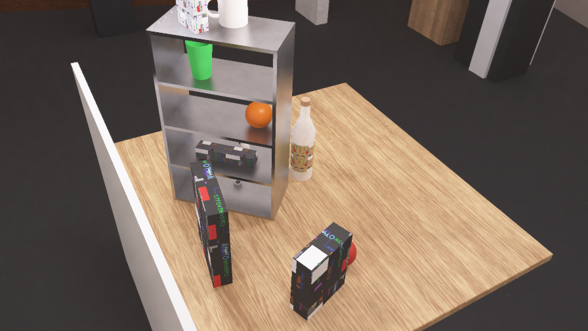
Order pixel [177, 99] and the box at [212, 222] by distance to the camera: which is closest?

box at [212, 222]

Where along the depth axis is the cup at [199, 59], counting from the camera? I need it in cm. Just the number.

124

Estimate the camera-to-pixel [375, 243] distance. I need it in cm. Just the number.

144

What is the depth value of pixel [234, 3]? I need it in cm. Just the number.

117

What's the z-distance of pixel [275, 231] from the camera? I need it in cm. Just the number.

146

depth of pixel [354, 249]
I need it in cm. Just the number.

134

